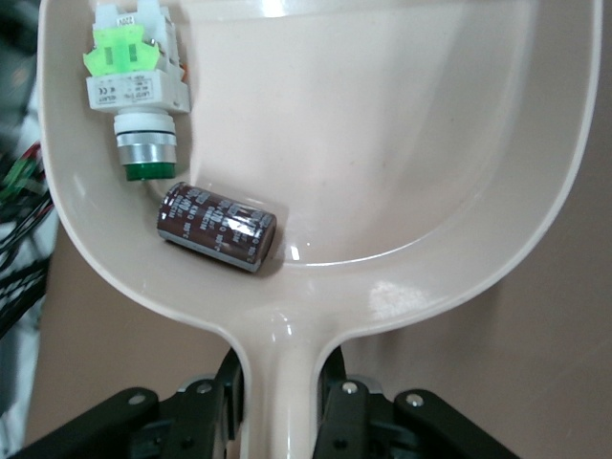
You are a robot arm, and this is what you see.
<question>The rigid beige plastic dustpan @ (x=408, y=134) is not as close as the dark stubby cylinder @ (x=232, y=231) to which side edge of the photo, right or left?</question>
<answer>left</answer>
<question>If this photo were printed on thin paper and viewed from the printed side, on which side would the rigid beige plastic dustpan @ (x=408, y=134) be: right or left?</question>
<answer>right</answer>
